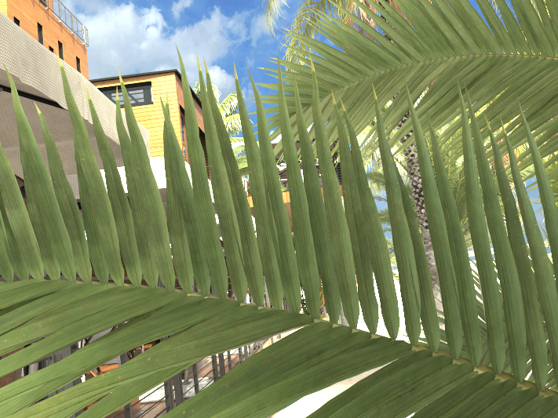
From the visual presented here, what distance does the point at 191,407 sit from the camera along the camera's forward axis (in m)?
0.50

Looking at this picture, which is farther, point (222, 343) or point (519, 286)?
point (519, 286)

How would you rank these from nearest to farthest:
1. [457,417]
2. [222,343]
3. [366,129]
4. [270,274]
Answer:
[457,417]
[222,343]
[270,274]
[366,129]

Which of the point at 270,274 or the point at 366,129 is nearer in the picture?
the point at 270,274

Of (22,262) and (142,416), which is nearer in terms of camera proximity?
(22,262)

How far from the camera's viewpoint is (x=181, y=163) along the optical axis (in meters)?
0.76

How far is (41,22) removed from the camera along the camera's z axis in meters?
32.5

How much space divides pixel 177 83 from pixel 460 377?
65.3 feet

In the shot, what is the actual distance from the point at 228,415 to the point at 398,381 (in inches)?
5.8

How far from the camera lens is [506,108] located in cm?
136

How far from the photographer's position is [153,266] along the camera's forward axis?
0.68m

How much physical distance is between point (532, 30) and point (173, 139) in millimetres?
914

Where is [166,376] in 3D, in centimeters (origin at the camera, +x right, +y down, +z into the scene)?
(-9, 13, 56)

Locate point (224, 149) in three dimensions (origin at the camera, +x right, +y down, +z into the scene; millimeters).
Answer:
(-59, -64, 745)

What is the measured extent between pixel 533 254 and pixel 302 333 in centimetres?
22

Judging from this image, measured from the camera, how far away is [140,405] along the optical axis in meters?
5.91

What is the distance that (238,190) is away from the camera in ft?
2.32

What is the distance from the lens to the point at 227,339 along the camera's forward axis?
545mm

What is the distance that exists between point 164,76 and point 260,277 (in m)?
19.6

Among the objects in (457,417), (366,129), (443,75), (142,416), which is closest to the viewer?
(457,417)

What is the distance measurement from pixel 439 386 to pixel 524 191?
0.76 feet

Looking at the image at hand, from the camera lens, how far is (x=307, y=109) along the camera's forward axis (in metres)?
2.01

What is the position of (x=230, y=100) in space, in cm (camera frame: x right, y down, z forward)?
(-311, -693, 4429)
